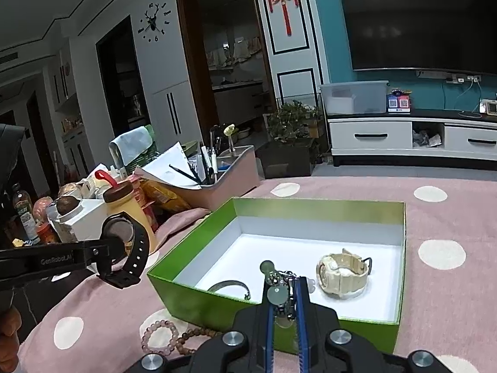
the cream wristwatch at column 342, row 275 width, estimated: 6 centimeters
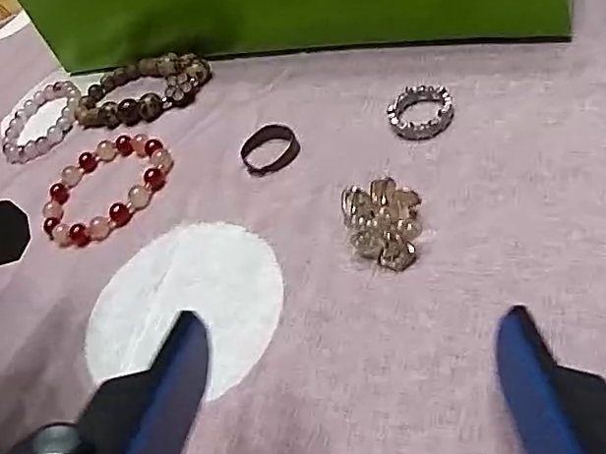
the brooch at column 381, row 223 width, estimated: 2 centimeters
